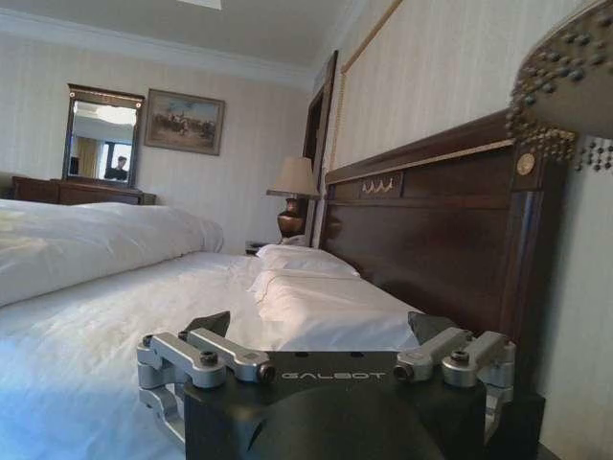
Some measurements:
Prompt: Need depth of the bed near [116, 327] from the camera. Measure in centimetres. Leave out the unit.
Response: 88

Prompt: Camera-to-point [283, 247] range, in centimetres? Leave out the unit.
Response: 218

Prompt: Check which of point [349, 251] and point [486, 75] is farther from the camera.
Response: point [349, 251]

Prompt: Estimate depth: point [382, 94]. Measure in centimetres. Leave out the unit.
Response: 186

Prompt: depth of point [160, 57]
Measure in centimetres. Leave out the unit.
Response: 395

